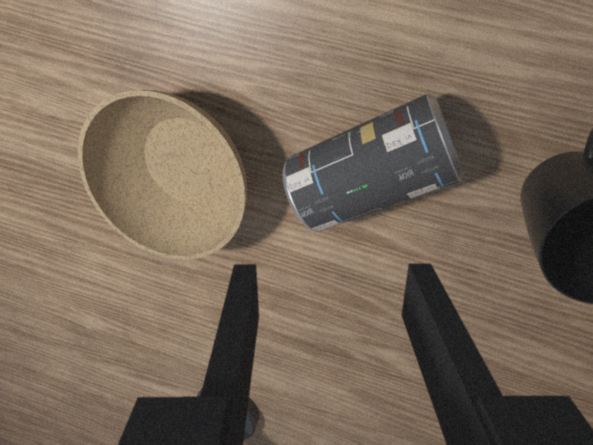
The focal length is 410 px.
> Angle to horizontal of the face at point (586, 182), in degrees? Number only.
87
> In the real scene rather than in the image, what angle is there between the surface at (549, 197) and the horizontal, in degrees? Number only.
86
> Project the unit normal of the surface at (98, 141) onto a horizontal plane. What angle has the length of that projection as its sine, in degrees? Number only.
67
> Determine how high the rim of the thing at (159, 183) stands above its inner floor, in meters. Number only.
0.05
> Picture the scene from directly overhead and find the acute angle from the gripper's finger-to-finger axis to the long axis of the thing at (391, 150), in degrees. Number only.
28
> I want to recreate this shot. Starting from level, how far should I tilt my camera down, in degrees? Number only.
58
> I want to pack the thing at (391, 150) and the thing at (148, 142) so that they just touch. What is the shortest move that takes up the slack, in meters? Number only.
0.03
